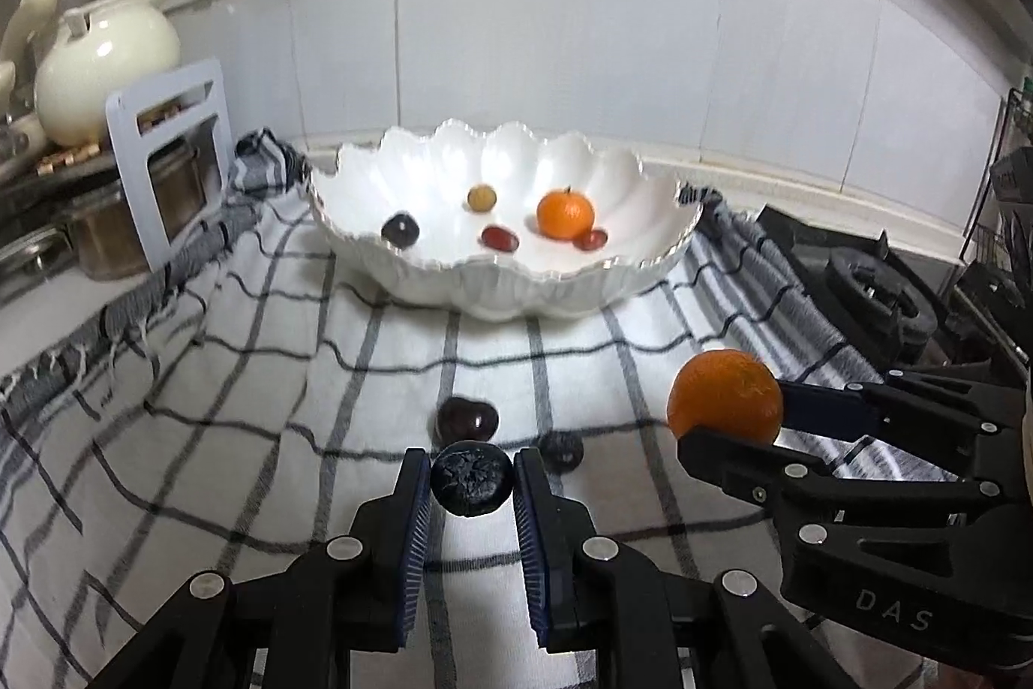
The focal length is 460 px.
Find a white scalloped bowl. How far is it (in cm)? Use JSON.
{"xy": [424, 178], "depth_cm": 40.3}
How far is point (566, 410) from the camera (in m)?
0.240
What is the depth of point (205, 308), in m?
0.294
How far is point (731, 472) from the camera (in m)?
0.120
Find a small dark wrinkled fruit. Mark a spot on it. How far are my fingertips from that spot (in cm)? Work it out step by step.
Where the fingertips would meet: pixel (470, 464), depth ≈ 13.1 cm
Small dark wrinkled fruit: pixel (469, 472), depth ≈ 11.6 cm
Forward = object depth − fingertip depth = 11.6 − 13.1 = -1.5 cm
Right of the fingertips ≈ 0.0 cm
Down from the fingertips ≈ -0.2 cm
Total distance = √(forward² + right² + down²) = √((-1.5)² + 0.0² + (-0.2)²) = 1.5 cm
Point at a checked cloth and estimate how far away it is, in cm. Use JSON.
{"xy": [215, 422], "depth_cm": 22.6}
